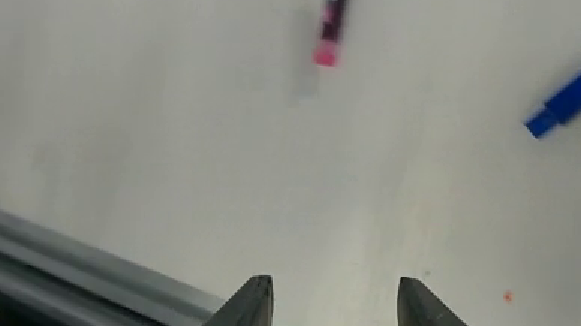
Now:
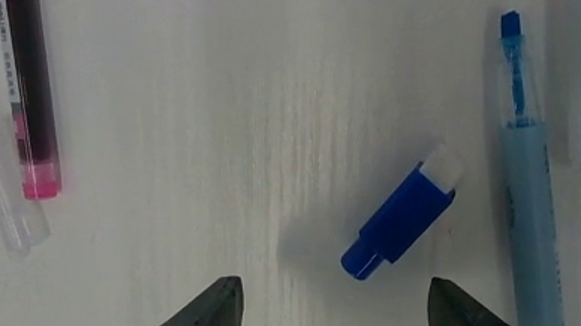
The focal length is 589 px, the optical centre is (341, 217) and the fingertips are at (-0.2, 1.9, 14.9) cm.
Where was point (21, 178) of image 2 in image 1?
[313, 49]
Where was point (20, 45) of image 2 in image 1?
out of view
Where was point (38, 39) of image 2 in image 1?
out of view
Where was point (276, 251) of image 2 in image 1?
[481, 113]
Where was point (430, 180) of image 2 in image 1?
out of view
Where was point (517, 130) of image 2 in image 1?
out of view
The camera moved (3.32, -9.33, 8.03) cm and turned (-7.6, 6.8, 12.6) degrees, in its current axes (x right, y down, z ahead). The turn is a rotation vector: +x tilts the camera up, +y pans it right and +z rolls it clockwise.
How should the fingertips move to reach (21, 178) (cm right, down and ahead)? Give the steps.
Match in image 1: (313, 49)
Lens distortion: small
Corrected for the turn = (313, 49) rotated by (7.6, -6.8, -12.6) degrees = (192, -23)
Shift in y = -23 - 178 = -201 px
Pixels from centre = -23 - 217 = -240 px
Depth = (focal length * move down - pixels from centre * move ahead) / shift = (589 * (-9.33) - (-240) * 8.03) / (-201) = (-5495.37 - (-1927.2)) / (-201) = -3568.17 / (-201) = 17.8 cm
Right of the camera = (x - centre x) * depth / focal length = (21 - 341) * 17.8 / 589 = -9.7 cm
Down from the camera = (y - centre y) * depth / focal length = (178 - 217) * 17.8 / 589 = -1.2 cm
From the fingertips = (right, down, depth) - fingertips = (-9.7, -1.2, 17.8) - (-0.2, 1.9, 14.9) = (-9.5, -3.1, 2.9) cm
Between the fingers? no
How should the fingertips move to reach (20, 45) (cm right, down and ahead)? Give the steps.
Match in image 1: out of view, so can't triangulate
Depth by eye ~ 16.3 cm
Right of the camera = (x - centre x) * depth / focal length = (20 - 341) * 16.3 / 589 = -8.9 cm
Down from the camera = (y - centre y) * depth / focal length = (45 - 217) * 16.3 / 589 = -4.8 cm
From the fingertips = (right, down, depth) - fingertips = (-8.9, -4.8, 16.3) - (-0.2, 1.9, 14.9) = (-8.7, -6.7, 1.4) cm
Between the fingers? no
